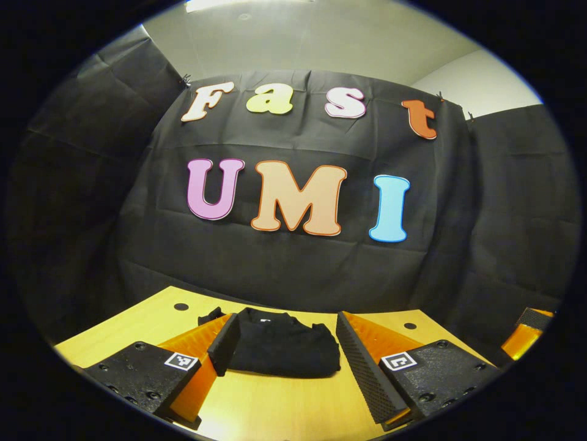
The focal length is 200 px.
Taking 2000mm as the threshold, is the black cloth wall seen at (291, 269) beyond it from the camera?
Answer:
no
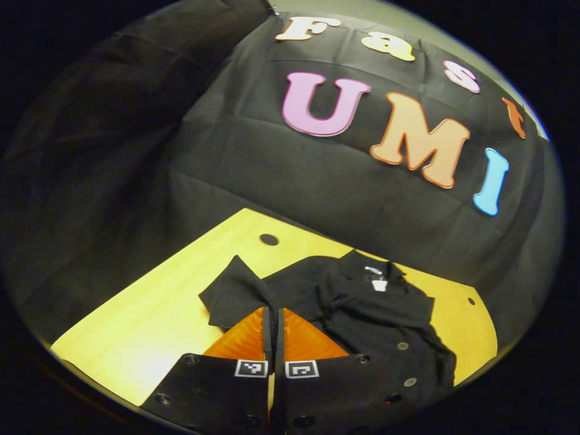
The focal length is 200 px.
Taking 400mm as the threshold, is the counter seen at (144, 320) beyond it from the camera?
Answer:
no
